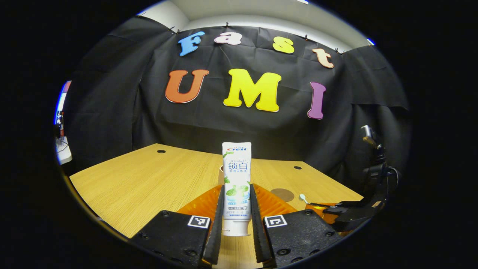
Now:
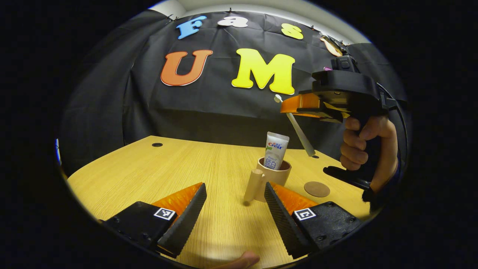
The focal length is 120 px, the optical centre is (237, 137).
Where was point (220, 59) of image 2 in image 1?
[215, 79]
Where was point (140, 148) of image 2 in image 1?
[146, 153]
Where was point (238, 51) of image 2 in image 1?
[230, 71]
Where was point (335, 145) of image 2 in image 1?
[321, 157]
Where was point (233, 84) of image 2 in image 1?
[225, 103]
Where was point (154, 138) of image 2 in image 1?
[159, 145]
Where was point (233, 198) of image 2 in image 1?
hidden
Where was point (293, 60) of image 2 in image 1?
[280, 77]
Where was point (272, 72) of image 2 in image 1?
[259, 92]
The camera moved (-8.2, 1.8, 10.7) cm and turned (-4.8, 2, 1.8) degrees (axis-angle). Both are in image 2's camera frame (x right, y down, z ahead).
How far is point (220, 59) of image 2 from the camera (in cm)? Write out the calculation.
In image 1: (215, 79)
Lens distortion: too large to triangulate
Estimated depth ≈ 49.1 cm
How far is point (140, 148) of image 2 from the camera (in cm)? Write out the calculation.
In image 1: (146, 153)
Lens distortion: too large to triangulate
Estimated depth ≈ 36.0 cm
